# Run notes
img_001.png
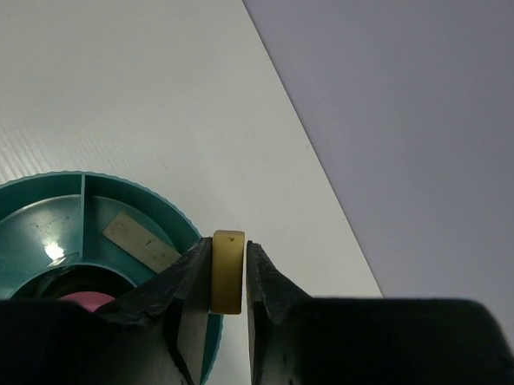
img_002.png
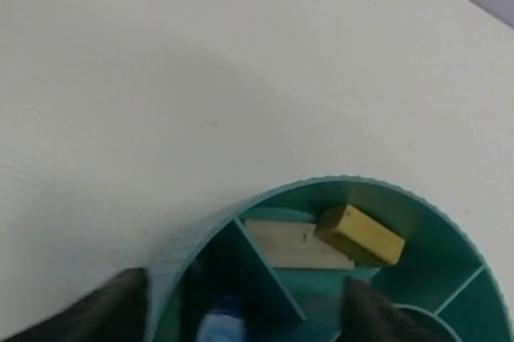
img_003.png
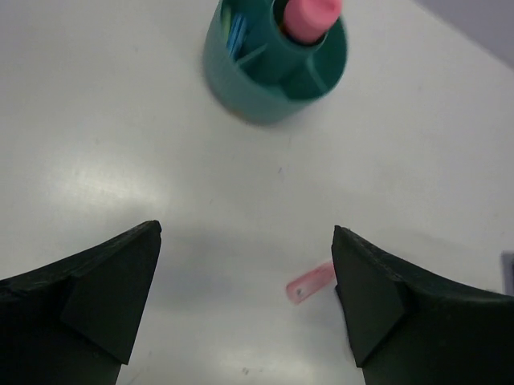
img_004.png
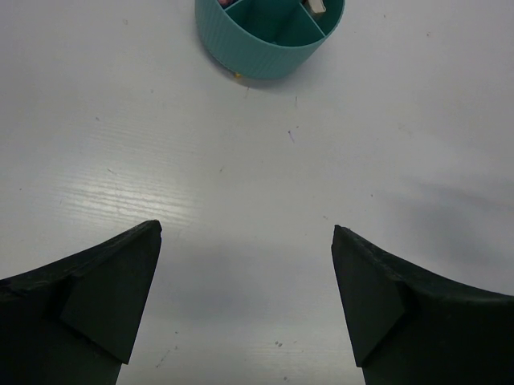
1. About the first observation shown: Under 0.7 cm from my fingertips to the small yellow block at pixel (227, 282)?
no
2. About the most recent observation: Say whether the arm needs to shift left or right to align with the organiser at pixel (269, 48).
right
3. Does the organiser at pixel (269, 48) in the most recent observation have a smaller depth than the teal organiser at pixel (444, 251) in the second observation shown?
no
